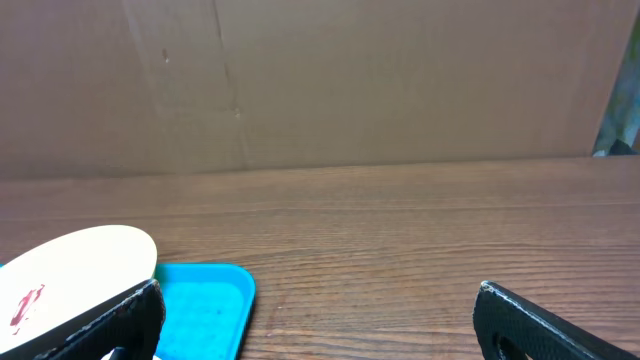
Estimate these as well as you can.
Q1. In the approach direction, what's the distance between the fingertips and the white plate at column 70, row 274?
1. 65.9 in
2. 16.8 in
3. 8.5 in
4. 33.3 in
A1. 3.

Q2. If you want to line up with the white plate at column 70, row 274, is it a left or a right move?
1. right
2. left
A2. 2.

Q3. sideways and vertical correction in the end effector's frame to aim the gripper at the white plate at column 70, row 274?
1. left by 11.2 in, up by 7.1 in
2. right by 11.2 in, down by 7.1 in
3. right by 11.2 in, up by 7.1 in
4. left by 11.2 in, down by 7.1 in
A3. 4.

